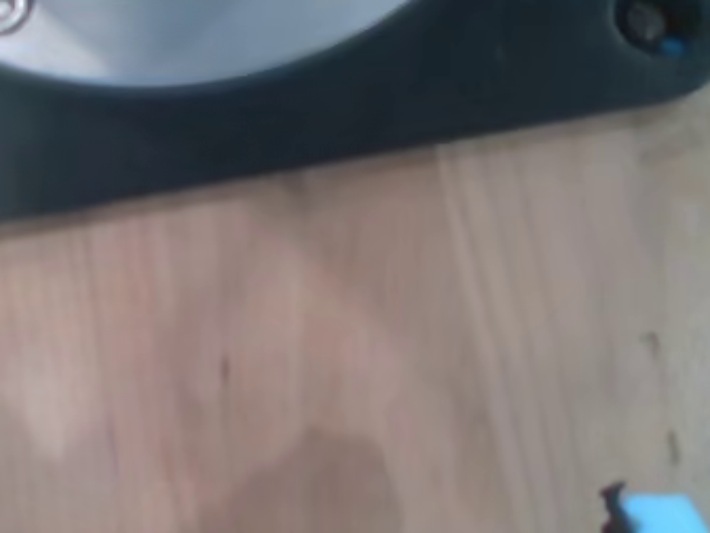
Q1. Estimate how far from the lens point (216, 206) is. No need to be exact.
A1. The depth is 7 inches.

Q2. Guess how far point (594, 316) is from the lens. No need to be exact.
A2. Estimated at 7 inches.

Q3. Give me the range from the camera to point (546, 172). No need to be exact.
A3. It's roughly 7 inches from the lens.

